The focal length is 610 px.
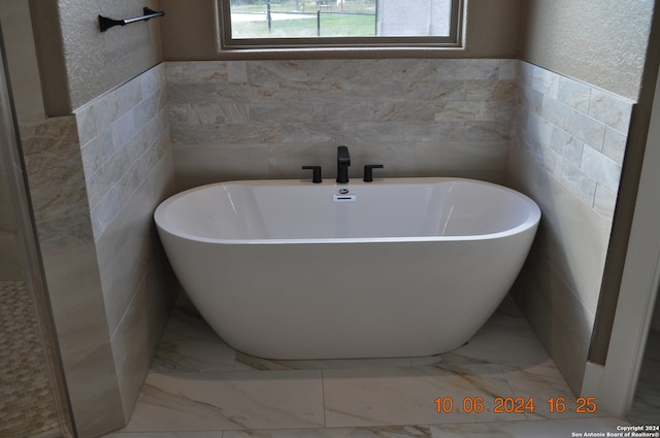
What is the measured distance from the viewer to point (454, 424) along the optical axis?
2250 millimetres

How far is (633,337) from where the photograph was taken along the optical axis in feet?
6.98

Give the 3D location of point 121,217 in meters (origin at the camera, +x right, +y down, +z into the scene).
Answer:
(-0.76, 0.00, 2.22)

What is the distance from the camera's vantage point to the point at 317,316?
248cm

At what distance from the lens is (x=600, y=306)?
86.1 inches

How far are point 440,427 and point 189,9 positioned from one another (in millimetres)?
2145

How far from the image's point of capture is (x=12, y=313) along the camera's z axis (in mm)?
1905

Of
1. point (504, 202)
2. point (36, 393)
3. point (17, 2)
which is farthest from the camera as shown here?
point (504, 202)

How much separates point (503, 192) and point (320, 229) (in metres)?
0.91

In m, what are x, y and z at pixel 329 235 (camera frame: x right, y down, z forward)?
(0.00, 0.08, 3.10)

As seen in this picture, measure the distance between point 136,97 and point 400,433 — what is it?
167cm

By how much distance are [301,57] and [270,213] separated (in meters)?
0.78

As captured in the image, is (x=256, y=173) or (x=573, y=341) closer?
(x=573, y=341)

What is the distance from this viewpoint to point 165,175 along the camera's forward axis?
2.94 m

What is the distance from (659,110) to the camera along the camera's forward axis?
1865 millimetres

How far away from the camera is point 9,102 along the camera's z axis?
1715 millimetres

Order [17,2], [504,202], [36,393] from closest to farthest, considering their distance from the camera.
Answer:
[17,2] → [36,393] → [504,202]

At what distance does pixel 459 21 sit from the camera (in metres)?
3.00

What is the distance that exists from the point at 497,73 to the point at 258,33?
47.4 inches

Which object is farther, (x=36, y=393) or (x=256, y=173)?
(x=256, y=173)

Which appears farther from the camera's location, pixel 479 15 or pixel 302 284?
pixel 479 15

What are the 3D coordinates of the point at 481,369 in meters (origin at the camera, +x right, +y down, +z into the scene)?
(0.63, 0.63, 2.56)

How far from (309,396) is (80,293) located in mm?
964
